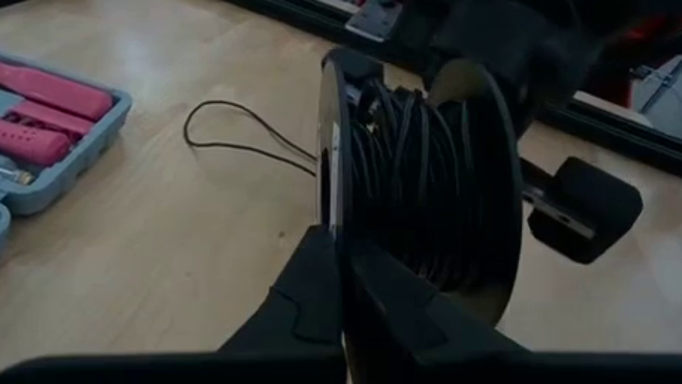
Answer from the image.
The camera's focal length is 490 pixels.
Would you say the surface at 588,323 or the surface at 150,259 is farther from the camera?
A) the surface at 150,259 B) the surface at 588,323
B) the surface at 588,323
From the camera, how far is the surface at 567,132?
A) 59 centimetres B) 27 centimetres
A) 59 centimetres
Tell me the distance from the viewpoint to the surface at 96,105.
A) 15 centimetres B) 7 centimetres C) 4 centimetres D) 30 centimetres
D) 30 centimetres
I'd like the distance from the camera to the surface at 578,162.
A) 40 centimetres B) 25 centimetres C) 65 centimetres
B) 25 centimetres
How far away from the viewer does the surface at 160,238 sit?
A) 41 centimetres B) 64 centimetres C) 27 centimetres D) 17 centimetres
C) 27 centimetres
